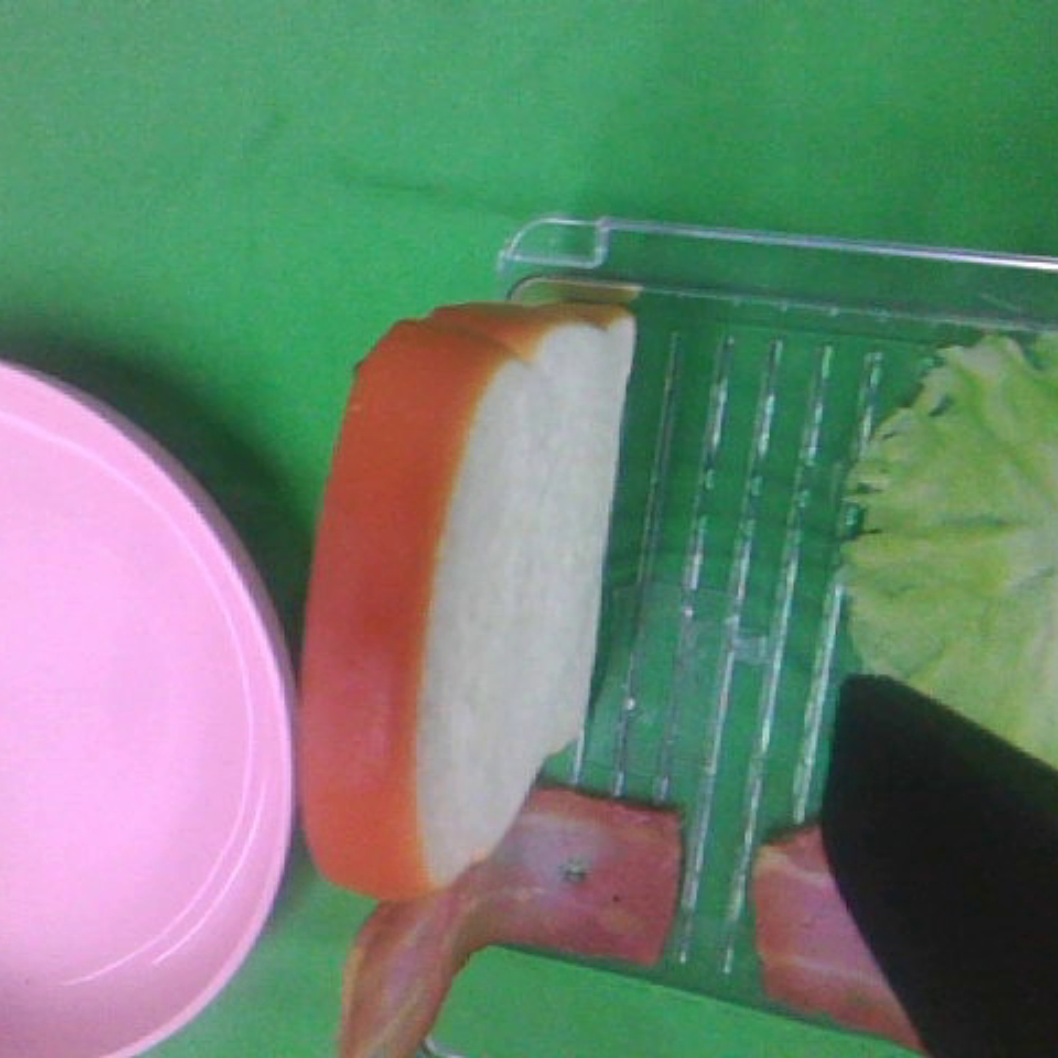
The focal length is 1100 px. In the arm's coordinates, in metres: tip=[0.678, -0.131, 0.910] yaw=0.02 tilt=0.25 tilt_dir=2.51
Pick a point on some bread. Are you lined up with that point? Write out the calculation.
Bread: pixel (481, 583)
Spot straight below the gripper: (424, 669)
Error right in the picture ≈ 0.006 m
Error up in the picture ≈ 0.007 m
Picture right, in the arm's axes = (cos(yaw), sin(yaw)) = (cos(0.02), sin(0.02)) = (1.000, 0.020)
Picture up, in the arm's axes = (-sin(yaw), cos(yaw)) = (-0.020, 1.000)
Move = error right × picture right + error up × picture up = 0.006 × (1.000, 0.020) + 0.007 × (-0.020, 1.000) = (0.006, 0.007) m
Target = tip + move = (0.678, -0.131) + (0.006, 0.007) = (0.684, -0.124) m
Length of the move = √(0.006² + 0.007²) = 0.009 m
Lined up (within 0.02 m)? 0.009 < 0.02, so yes
